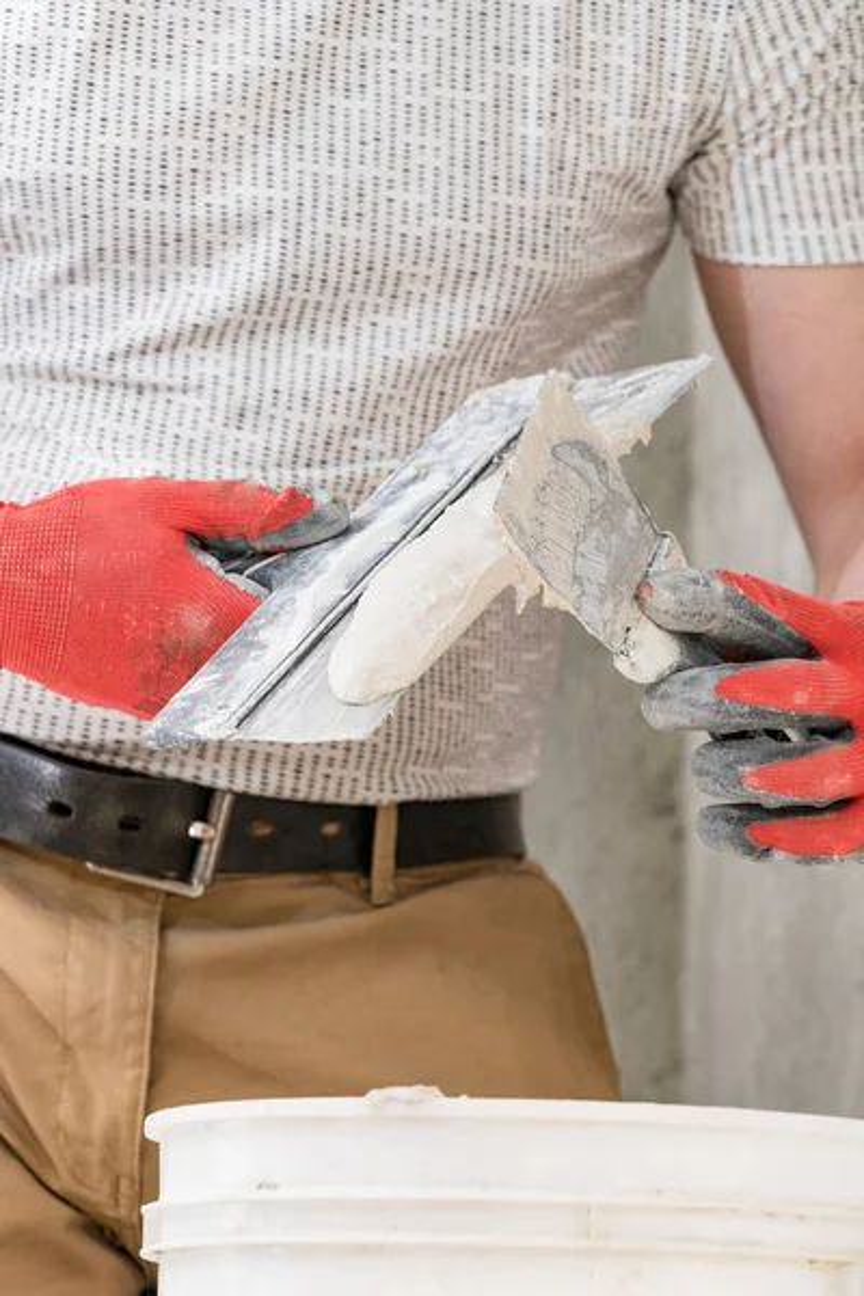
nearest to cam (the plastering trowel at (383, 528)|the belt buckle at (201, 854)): the plastering trowel
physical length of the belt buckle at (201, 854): 61 millimetres
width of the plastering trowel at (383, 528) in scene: 109 millimetres
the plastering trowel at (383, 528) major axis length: 249 millimetres
